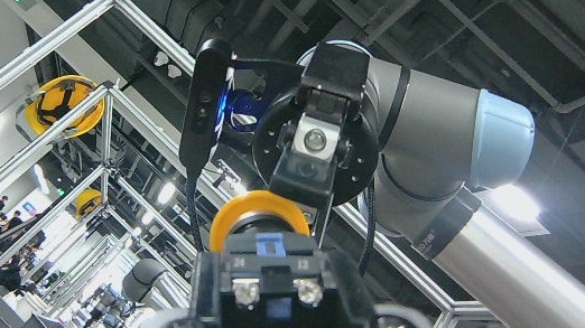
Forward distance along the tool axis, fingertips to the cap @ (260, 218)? 0.031 meters.
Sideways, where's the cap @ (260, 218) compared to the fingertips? Left 0.002 meters.
